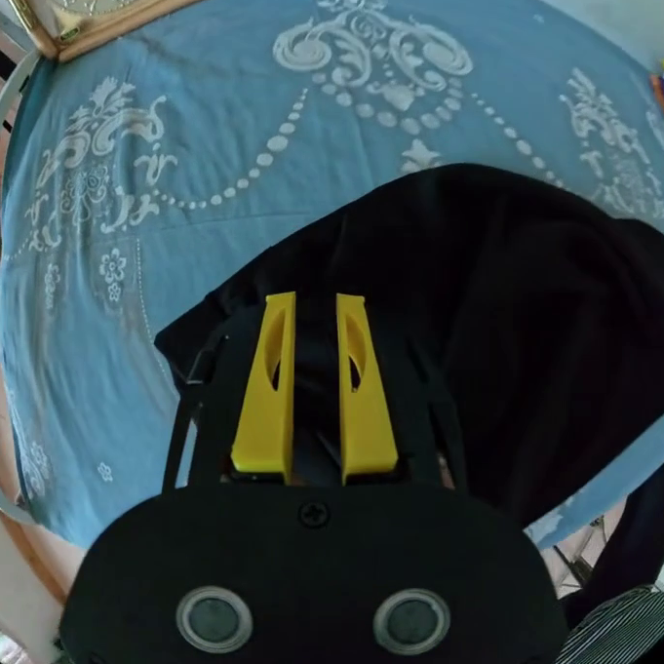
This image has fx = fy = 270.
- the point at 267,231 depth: 22 cm
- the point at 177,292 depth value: 22 cm
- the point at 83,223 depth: 22 cm
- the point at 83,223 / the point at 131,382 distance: 19 cm
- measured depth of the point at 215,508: 5 cm
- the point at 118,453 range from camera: 23 cm
